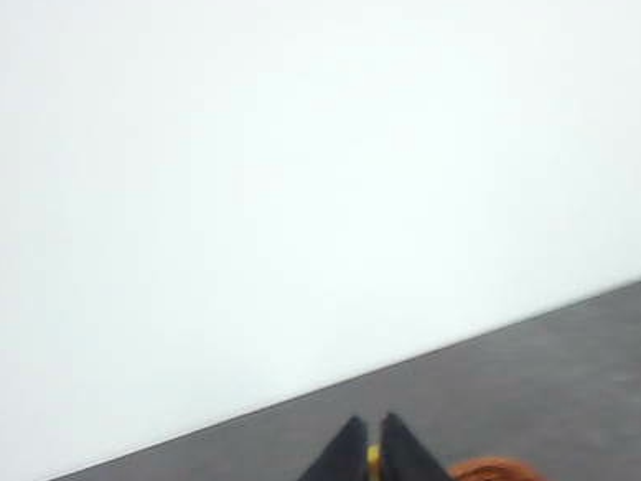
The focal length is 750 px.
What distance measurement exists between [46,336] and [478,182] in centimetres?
45.6

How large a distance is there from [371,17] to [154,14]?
7.84 inches

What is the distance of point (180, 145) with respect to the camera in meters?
0.700

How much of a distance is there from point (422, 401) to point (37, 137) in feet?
1.420

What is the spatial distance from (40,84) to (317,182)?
259 mm

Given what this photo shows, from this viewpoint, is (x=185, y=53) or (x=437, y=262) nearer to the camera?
(x=185, y=53)

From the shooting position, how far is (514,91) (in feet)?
2.554

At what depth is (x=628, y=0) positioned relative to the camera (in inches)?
31.03

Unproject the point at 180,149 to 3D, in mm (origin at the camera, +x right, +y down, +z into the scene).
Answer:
(-128, -84, 701)

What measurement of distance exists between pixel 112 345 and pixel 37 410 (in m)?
0.093

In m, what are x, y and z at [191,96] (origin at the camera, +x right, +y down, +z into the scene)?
(-0.115, -0.130, 0.691)

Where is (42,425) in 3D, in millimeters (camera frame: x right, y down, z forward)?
(-266, 178, 738)

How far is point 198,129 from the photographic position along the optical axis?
0.701 meters

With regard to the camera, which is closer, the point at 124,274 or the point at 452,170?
the point at 124,274

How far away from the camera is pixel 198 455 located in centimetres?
74.1

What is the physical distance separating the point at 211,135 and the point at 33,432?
1.089ft

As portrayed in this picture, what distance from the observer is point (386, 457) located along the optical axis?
0.109 m

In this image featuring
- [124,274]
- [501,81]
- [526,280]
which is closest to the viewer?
[124,274]

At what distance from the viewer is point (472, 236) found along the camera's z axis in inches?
31.92

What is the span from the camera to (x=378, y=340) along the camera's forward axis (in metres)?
0.814

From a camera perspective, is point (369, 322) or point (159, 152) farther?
point (369, 322)

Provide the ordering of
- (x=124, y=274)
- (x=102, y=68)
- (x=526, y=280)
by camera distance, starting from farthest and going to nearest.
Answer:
(x=526, y=280) → (x=124, y=274) → (x=102, y=68)

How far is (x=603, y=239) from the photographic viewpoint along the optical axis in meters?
0.863
